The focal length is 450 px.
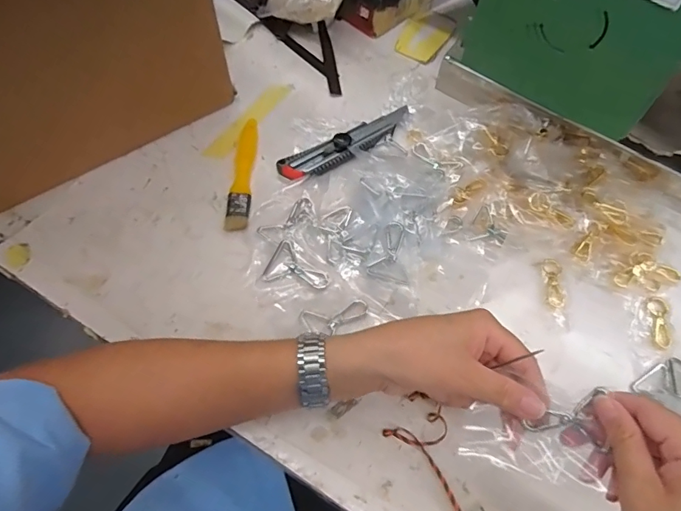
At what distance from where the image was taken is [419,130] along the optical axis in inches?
21.66

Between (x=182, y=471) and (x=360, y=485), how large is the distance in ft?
0.598

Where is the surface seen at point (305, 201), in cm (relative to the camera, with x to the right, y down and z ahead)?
(-3.5, -5.7, 49.4)

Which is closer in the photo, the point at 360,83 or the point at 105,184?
the point at 105,184

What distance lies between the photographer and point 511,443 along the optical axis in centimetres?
33.1

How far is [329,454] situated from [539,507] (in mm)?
185

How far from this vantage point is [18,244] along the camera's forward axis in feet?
1.536

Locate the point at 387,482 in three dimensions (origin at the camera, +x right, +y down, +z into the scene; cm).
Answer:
(4.1, 19.4, 37.8)

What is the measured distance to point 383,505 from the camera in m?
0.371

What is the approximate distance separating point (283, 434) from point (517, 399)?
0.658 ft

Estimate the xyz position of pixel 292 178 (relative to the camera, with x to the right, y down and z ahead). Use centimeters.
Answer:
(-5.1, -8.5, 51.2)

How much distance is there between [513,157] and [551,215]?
0.081m

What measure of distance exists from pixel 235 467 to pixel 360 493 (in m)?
0.136

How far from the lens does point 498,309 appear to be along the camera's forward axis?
1.496ft

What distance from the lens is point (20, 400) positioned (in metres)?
0.319

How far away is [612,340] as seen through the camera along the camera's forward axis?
0.440 meters

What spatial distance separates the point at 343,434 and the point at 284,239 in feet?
0.656

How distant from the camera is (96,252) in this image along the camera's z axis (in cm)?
47.3

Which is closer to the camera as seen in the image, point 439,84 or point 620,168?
point 620,168

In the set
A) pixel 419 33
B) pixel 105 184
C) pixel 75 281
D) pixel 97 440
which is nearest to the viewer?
pixel 97 440

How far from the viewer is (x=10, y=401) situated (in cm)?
31.6

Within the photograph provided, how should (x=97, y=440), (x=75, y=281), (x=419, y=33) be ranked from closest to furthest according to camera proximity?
1. (x=97, y=440)
2. (x=75, y=281)
3. (x=419, y=33)

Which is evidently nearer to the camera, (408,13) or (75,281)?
(75,281)
